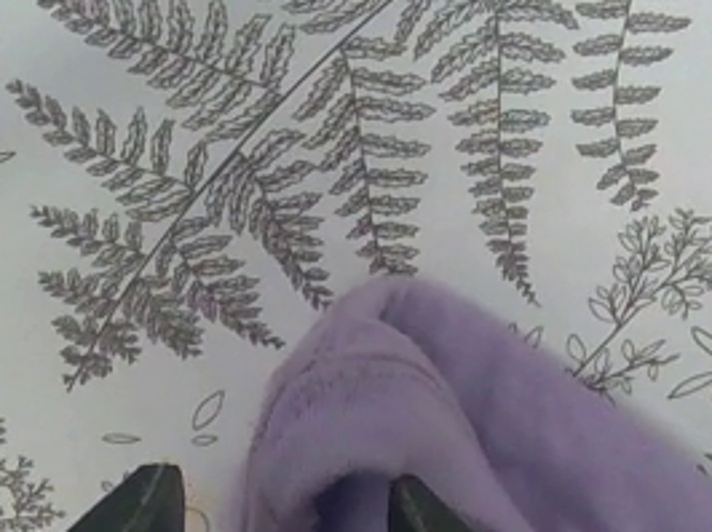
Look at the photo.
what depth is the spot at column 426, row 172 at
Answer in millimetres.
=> 171 millimetres.
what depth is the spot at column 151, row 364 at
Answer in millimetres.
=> 185 millimetres.
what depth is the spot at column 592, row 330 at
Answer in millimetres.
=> 177 millimetres.
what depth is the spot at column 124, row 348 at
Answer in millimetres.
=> 184 millimetres.
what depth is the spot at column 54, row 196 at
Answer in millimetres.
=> 176 millimetres.
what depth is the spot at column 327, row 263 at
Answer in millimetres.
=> 177 millimetres.
